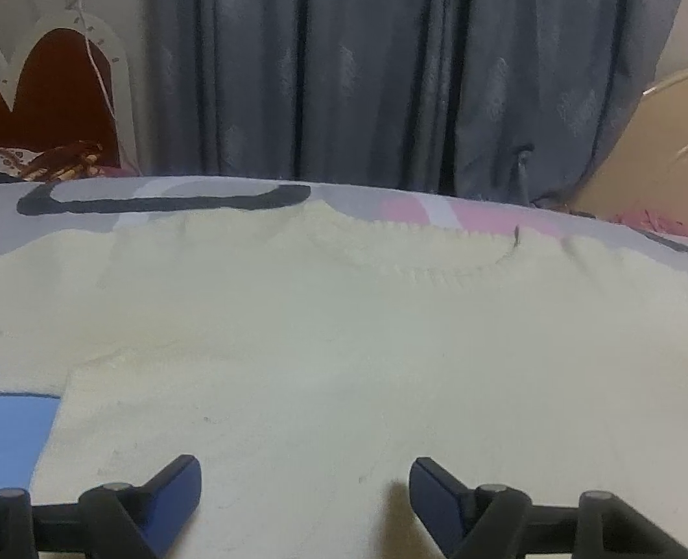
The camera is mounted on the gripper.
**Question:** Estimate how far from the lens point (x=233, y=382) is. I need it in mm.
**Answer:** It's about 194 mm away.

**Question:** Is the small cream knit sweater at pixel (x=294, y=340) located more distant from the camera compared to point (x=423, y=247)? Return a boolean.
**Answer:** False

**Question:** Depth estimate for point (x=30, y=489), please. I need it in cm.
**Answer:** The depth is 13.6 cm.

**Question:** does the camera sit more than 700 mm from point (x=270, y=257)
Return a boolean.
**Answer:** False

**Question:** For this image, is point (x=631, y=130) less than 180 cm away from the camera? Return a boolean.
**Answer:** True

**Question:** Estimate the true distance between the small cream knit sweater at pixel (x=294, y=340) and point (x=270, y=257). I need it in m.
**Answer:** Best guess: 0.078 m.

